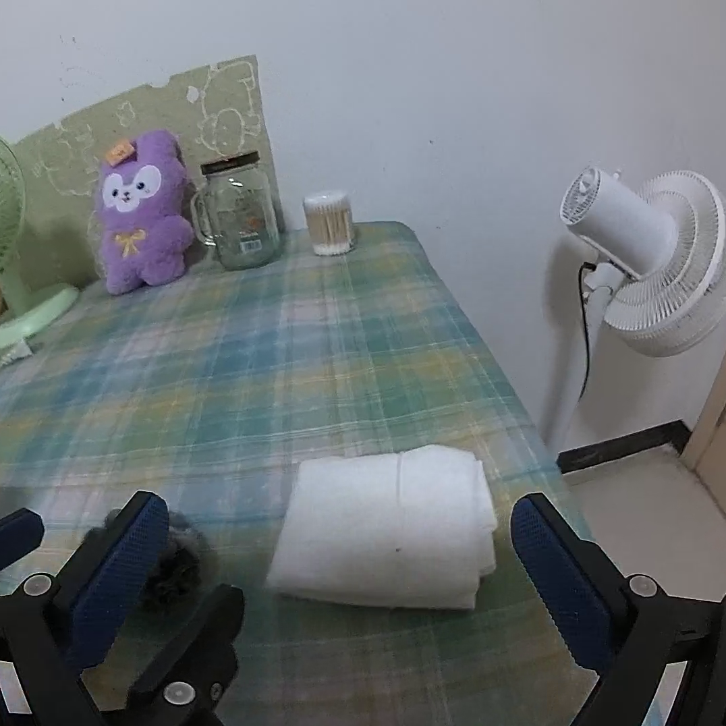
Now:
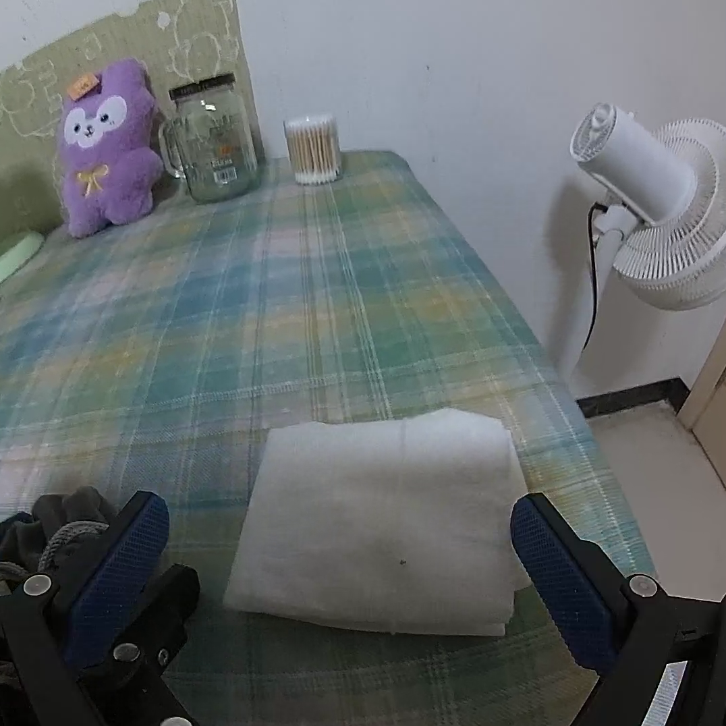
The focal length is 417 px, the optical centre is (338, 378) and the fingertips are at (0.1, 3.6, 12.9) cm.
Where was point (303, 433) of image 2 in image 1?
[325, 465]
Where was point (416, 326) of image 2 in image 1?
[415, 384]
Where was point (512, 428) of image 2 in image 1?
[486, 460]
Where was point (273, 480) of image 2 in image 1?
[304, 497]
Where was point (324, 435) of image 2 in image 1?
[341, 466]
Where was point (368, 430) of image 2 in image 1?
[374, 461]
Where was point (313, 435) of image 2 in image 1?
[333, 466]
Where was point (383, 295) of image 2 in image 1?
[389, 358]
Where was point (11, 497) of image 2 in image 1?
[72, 515]
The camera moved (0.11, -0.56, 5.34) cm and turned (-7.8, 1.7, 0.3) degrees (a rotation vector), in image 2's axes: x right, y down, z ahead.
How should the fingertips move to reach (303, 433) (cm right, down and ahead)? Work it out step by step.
In image 1: (325, 465)
Lens distortion: too large to triangulate
Depth: about 14.7 cm
Right of the camera = (x - centre x) * depth / focal length = (303 - 338) * 14.7 / 417 = -1.2 cm
Down from the camera = (y - centre y) * depth / focal length = (433 - 378) * 14.7 / 417 = 1.9 cm
From the fingertips = (right, down, depth) - fingertips = (-1.2, 1.9, 14.7) - (0.1, 3.6, 12.9) = (-1.3, -1.7, 1.8) cm
Between the fingers? no
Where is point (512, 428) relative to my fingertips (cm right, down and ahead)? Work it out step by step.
In image 1: (486, 460)
Lens distortion: small
Corrected for the turn = (486, 460) rotated by (7.8, -1.7, -0.3) degrees = (470, 401)
Disparity in x = 470 - 512 = -42 px
Pixels from centre = 470 - 338 = 132 px
Depth = (focal length * move right - pixels from centre * move ahead) / disparity = (417 * 0.11 - 132 * 5.34) / (-42) = (45.87 - 704.88) / (-42) = -659.01 / (-42) = 15.7 cm
Right of the camera: about 7.0 cm
Down from the camera: about 2.0 cm
From the fingertips = (right, down, depth) - fingertips = (7.0, 2.0, 15.7) - (0.1, 3.6, 12.9) = (6.9, -1.6, 2.8) cm
Between the fingers? no
